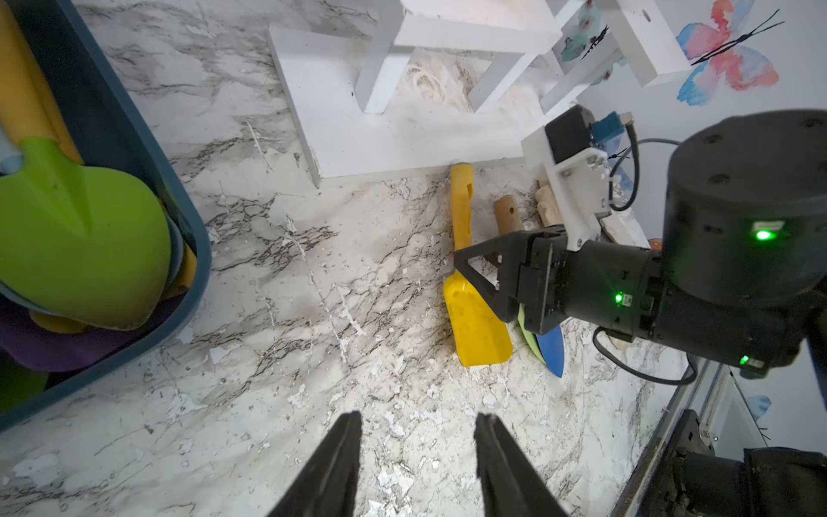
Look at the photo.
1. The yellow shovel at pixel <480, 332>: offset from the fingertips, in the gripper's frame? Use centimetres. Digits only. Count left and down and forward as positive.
(-5.5, 7.6, 13.6)
